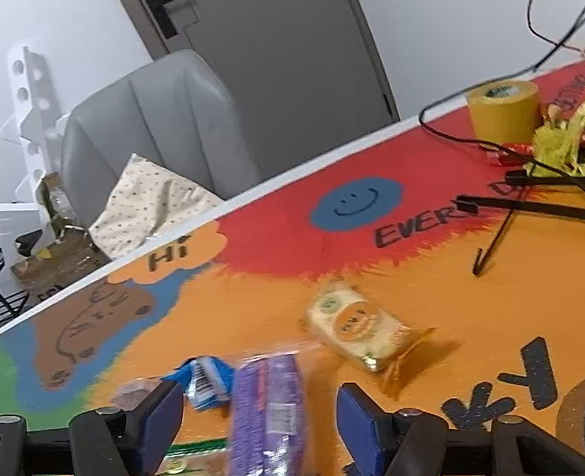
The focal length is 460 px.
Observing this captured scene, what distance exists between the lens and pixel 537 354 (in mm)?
243

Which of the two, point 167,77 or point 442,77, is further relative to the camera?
point 442,77

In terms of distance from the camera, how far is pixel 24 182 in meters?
1.716

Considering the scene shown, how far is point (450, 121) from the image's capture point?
0.529 meters

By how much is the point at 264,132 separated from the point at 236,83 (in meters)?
0.257

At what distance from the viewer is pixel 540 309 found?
267 millimetres

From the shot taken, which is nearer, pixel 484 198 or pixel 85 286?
pixel 484 198

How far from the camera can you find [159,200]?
3.406 ft

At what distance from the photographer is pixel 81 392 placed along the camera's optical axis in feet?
1.231

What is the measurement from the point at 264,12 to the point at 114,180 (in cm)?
110.1

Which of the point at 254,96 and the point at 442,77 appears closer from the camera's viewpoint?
the point at 442,77

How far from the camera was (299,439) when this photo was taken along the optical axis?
0.231 meters

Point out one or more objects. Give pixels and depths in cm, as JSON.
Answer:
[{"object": "tape roll", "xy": [504, 108], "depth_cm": 40.8}, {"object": "yellow pack", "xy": [357, 329], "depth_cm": 28.5}, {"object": "folded stand", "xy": [584, 212], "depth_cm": 30.2}, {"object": "purple bar", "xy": [268, 428], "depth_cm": 23.3}]

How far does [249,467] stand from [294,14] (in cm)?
189.5

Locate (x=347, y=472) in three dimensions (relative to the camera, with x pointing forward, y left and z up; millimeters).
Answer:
(230, -32, -128)

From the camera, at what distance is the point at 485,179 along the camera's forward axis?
407mm

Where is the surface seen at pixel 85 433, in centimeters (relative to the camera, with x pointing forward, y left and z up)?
(7.9, 4.1, -3.8)

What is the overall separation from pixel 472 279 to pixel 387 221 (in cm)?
11.6
